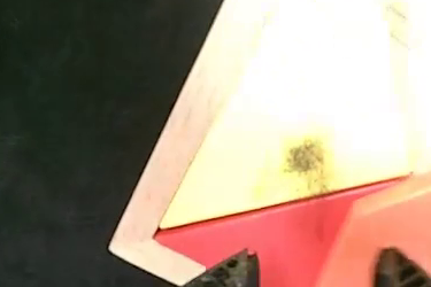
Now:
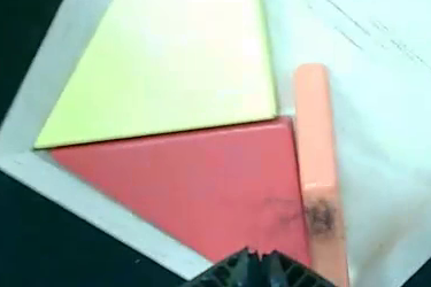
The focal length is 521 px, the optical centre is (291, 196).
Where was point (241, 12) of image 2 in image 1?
[361, 86]
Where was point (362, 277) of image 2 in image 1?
out of view
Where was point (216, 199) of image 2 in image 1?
[335, 268]
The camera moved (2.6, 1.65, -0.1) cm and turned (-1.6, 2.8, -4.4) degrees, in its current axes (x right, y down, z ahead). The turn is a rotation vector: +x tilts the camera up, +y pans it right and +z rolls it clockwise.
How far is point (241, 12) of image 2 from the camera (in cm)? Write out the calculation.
Same point in image 1: (361, 86)
Lens distortion: small
Corrected for the turn = (361, 86) rotated by (1.6, -2.8, 4.4) degrees = (344, 76)
Shift in x = 344 − 241 = 103 px
Pixels from centre = 344 − 291 = 53 px
Depth = (focal length × move right − pixels from centre × move ahead) / shift = (521 × 2.6 − 53 × (-0.1)) / 103 = (1354.6 − (-5.3)) / 103 = 1359.9 / 103 = 13.2 cm
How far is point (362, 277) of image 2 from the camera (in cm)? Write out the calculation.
Same point in image 1: out of view, so can't triangulate
Depth by eye ≈ 16.9 cm
